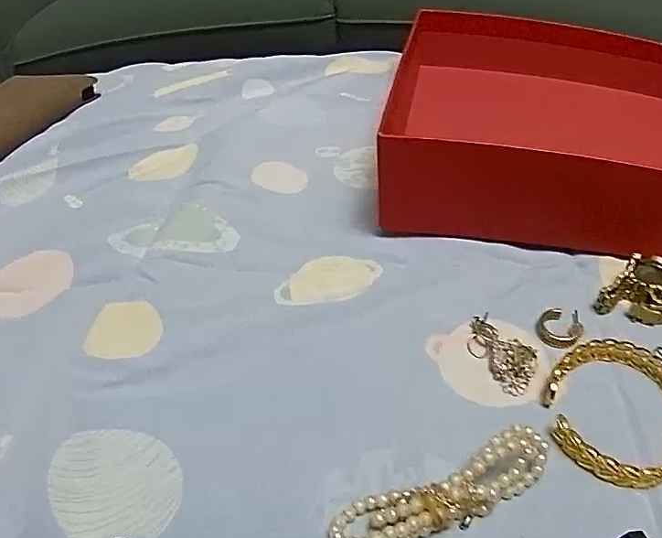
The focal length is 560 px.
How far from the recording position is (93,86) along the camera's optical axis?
1.547 feet

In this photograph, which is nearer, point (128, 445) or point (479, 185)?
point (128, 445)

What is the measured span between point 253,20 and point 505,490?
95.9cm

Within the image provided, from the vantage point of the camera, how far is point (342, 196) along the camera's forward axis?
29.1 centimetres

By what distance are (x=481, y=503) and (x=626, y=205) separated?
0.148 metres

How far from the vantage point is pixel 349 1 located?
912mm

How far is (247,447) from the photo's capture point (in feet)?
0.582

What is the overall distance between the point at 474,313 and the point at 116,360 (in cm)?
14.3

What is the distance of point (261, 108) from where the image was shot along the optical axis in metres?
0.387

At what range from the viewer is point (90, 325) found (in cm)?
23.0

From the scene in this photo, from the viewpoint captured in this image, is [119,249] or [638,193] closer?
[638,193]

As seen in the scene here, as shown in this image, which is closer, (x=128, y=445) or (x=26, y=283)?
(x=128, y=445)

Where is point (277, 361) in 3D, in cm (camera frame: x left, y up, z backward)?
(2.0, -3.4, -20.6)

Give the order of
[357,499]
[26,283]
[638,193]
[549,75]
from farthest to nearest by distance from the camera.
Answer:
[549,75] > [26,283] > [638,193] > [357,499]

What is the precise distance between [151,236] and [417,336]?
0.481 feet

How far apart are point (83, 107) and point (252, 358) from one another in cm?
35.5

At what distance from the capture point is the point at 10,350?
223 mm

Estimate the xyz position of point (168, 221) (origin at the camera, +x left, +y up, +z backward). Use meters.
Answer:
(0.083, 0.026, -0.286)

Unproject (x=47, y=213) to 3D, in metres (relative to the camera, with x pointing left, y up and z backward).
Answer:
(0.170, 0.040, -0.312)

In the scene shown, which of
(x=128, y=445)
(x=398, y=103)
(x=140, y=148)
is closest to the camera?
(x=128, y=445)

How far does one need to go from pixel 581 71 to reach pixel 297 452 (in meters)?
0.380

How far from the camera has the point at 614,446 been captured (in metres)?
0.165

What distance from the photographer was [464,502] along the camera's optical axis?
145 millimetres
